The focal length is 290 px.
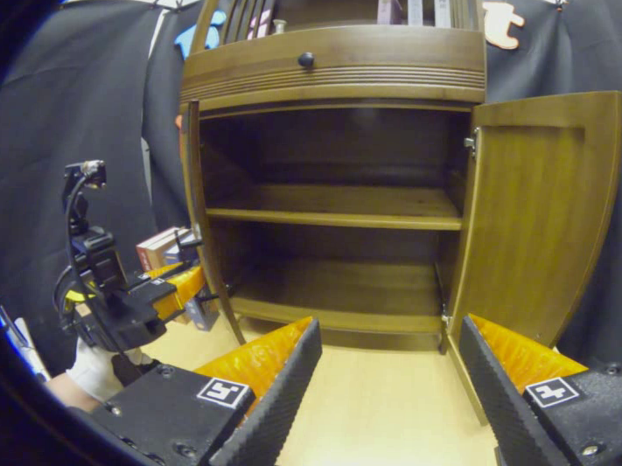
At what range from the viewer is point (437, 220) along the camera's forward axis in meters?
0.45

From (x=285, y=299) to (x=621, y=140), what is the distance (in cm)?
73.7

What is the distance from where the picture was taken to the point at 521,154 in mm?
227

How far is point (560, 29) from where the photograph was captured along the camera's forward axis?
47.5cm

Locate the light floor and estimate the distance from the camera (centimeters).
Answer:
(378, 417), 44.0 centimeters

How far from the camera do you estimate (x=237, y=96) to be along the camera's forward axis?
1.440ft

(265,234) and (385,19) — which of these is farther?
(265,234)

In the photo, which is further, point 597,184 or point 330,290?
point 330,290

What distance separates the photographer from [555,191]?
0.17 m

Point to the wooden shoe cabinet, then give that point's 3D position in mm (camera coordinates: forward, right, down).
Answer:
(334, 72), at (380, 21, -290)

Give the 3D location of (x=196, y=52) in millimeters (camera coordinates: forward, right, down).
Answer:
(428, -274, -397)

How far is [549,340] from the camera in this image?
0.17 meters

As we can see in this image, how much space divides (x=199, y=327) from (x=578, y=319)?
51.71 inches

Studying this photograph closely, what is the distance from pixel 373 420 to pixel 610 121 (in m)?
0.63

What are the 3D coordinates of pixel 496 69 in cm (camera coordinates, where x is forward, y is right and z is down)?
(67.6, 62.5, -68.3)

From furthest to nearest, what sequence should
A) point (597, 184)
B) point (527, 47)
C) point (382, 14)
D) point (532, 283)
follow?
point (527, 47) > point (382, 14) > point (532, 283) > point (597, 184)

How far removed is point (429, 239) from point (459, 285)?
363 millimetres

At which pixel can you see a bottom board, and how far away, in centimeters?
(343, 290), 73.5 centimeters

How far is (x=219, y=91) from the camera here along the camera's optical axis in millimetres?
444

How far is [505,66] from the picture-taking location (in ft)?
2.16
